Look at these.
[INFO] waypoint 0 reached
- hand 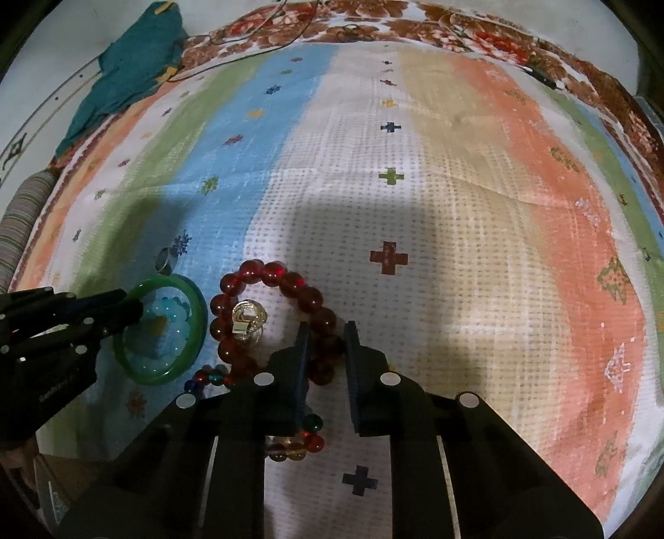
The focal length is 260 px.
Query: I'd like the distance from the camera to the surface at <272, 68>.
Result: 11.8 inches
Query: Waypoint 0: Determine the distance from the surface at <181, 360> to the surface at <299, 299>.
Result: 3.0 inches
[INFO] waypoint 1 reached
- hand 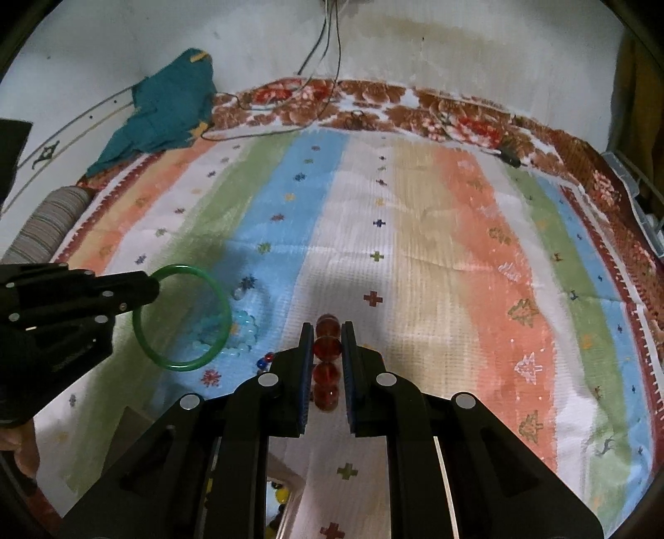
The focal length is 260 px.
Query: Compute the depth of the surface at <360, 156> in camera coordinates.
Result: 18.8 inches
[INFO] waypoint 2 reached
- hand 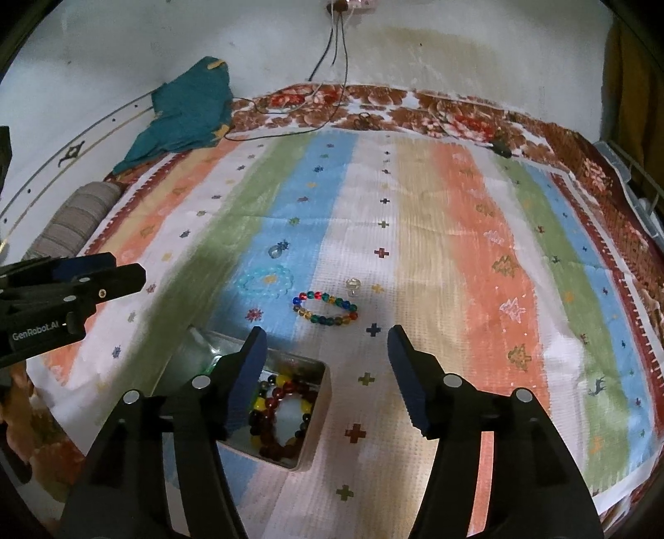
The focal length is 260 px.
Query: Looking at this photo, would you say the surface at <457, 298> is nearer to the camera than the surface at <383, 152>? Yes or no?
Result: yes
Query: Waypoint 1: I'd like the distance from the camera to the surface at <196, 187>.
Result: 16.8 inches
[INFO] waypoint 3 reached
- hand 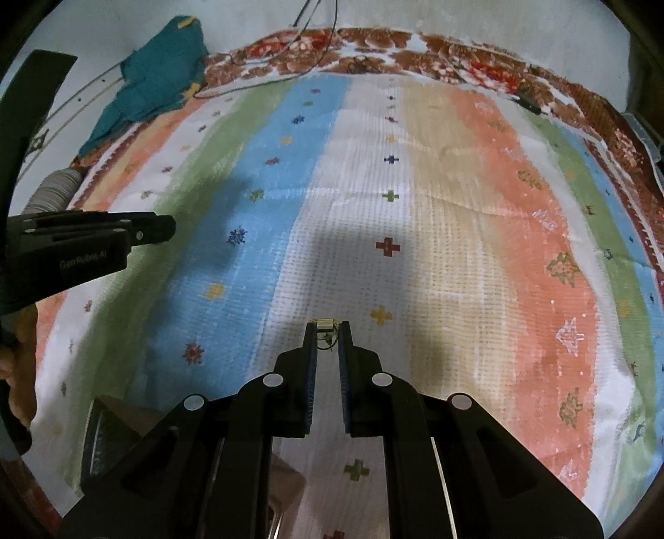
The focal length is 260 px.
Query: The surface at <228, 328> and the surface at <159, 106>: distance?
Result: 28.8 inches
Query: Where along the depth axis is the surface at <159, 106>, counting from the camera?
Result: 19.5 inches
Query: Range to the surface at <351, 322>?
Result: 7.2 inches
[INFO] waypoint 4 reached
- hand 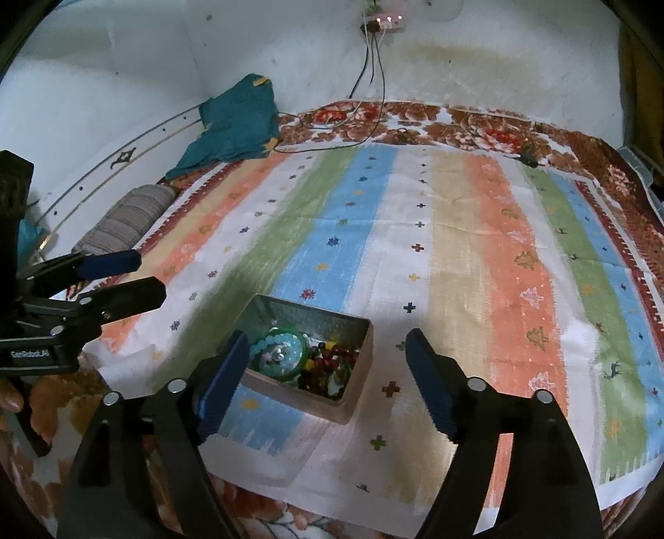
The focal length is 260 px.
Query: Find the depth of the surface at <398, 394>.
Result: 9.4 inches
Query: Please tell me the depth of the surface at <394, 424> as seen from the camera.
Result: 8.4 inches
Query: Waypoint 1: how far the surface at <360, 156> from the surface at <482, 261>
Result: 12.5 inches
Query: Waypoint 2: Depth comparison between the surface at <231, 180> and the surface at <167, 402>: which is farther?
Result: the surface at <231, 180>
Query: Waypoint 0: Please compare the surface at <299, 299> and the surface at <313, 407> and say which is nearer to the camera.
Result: the surface at <313, 407>
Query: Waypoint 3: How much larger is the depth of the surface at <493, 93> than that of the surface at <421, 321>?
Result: 8.7 inches
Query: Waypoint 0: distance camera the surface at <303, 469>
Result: 3.6 inches
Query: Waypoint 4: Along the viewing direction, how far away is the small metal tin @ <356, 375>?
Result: 8.4 inches
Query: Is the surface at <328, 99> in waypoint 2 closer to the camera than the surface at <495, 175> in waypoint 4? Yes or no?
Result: no
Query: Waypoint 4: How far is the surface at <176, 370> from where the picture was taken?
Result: 11.3 inches
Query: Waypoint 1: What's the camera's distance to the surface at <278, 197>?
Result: 15.4 inches
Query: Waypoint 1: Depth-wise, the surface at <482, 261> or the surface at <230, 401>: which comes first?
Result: the surface at <230, 401>
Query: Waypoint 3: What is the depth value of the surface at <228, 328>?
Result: 7.5 inches
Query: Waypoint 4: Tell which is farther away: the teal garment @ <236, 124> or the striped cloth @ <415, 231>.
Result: the teal garment
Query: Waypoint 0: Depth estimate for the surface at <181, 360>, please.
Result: 4.7 inches
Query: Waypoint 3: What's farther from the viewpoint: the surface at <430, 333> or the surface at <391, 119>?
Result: the surface at <391, 119>
